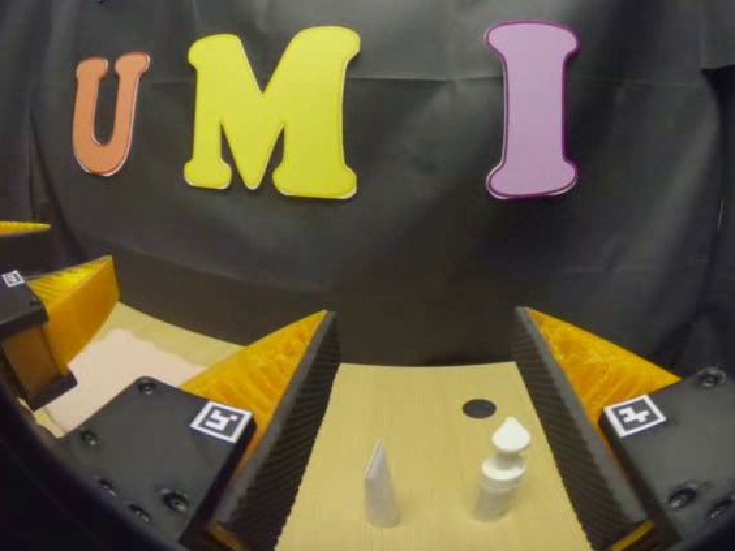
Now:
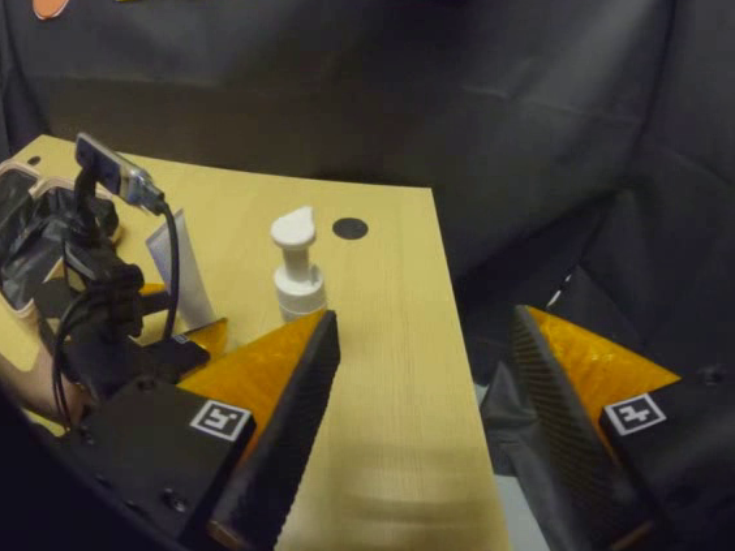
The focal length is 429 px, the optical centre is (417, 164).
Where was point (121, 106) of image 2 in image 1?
[202, 290]
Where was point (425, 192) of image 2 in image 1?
hidden
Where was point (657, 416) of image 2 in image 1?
on the gripper
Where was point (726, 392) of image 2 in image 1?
on the gripper
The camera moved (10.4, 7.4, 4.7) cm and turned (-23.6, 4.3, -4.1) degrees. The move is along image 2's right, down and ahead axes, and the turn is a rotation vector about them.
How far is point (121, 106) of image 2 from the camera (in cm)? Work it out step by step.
Match in image 1: (202, 290)
Lens distortion: too large to triangulate
Depth ≈ 71.5 cm
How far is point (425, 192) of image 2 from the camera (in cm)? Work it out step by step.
Match in image 1: hidden, so can't triangulate
Depth ≈ 80.9 cm
